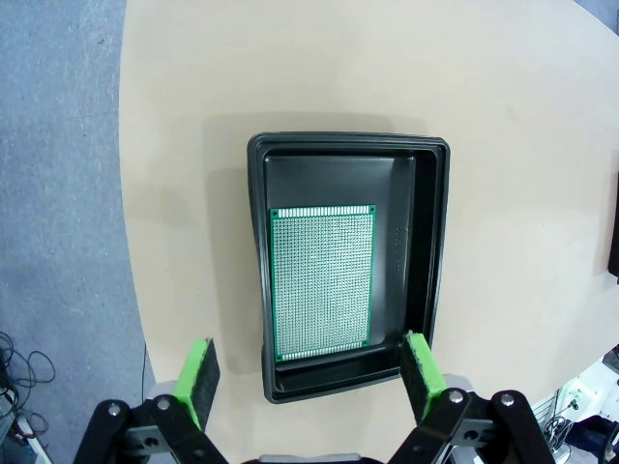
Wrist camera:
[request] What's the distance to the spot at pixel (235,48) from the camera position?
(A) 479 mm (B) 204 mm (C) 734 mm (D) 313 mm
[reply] (B) 204 mm
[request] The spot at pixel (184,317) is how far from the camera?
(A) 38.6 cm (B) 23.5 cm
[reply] (B) 23.5 cm
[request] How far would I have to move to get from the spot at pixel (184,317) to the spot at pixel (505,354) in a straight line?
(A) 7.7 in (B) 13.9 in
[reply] (B) 13.9 in
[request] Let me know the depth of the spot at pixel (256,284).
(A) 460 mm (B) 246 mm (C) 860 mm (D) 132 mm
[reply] (B) 246 mm
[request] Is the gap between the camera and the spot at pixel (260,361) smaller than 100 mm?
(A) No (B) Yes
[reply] (A) No
